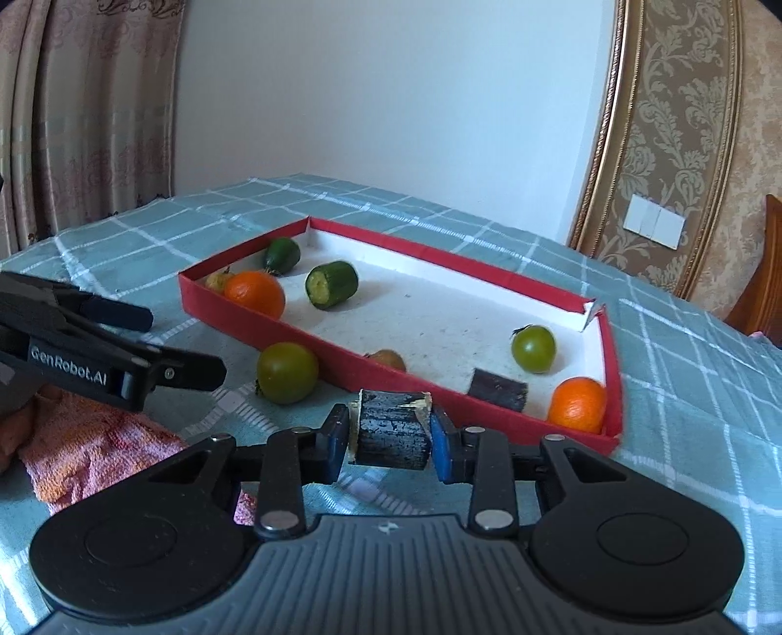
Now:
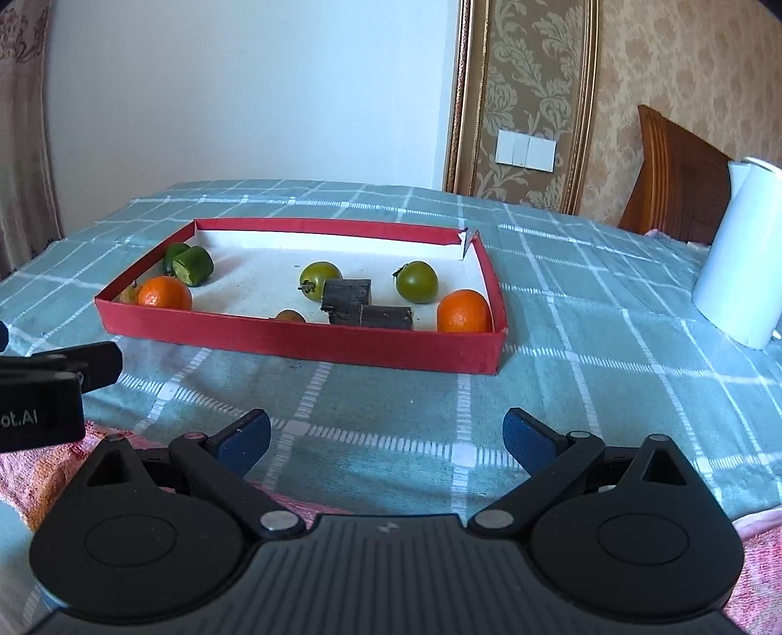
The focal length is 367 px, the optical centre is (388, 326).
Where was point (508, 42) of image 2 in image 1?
[653, 102]
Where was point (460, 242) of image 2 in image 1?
[583, 312]
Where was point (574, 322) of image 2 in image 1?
[678, 430]
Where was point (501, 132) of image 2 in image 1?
[634, 197]
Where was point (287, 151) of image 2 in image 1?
[417, 168]
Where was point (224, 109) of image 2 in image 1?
[360, 110]
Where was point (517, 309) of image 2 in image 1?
[626, 404]
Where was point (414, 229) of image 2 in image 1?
[538, 286]
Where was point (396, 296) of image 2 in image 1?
[509, 358]
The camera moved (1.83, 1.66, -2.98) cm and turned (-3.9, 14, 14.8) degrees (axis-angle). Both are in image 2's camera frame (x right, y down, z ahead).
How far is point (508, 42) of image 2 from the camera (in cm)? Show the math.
Match in image 1: (653, 102)
Lens distortion: too large to triangulate
Depth by eye ≈ 66.5 cm
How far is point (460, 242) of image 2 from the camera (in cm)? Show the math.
Match in image 1: (583, 312)
Lens distortion: too large to triangulate
Depth by eye ≈ 37.9 cm
